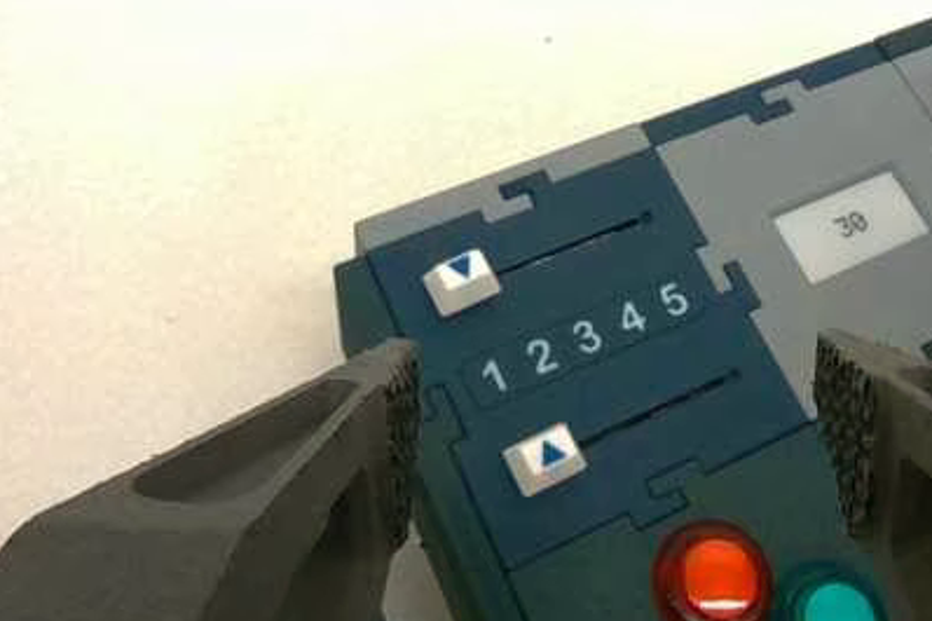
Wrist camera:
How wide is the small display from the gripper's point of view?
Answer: 1.0 inches.
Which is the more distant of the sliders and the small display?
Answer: The small display.
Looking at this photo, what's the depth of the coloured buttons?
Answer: 10.3 inches.
